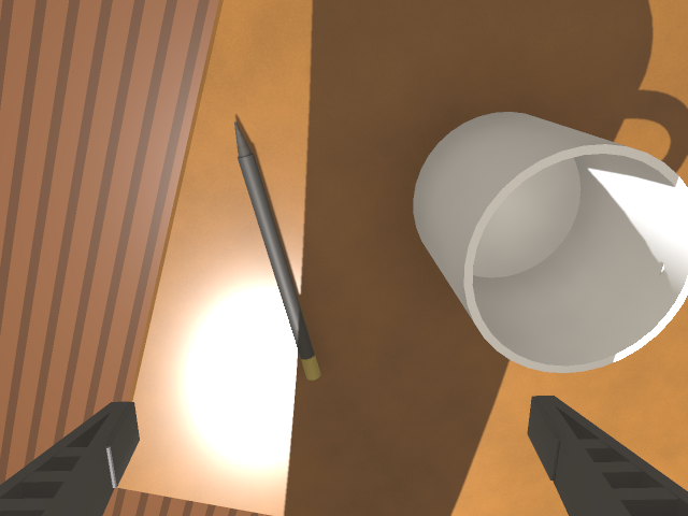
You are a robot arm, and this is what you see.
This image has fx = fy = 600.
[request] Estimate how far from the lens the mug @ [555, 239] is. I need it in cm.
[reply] It's about 29.2 centimetres away.
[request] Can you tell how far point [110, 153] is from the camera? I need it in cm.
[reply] Point [110, 153] sits about 118.4 centimetres away.
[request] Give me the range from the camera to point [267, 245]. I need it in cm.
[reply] 27.8 centimetres or so.
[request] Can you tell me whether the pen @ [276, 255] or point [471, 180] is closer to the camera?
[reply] Point [471, 180] is the nearer one.
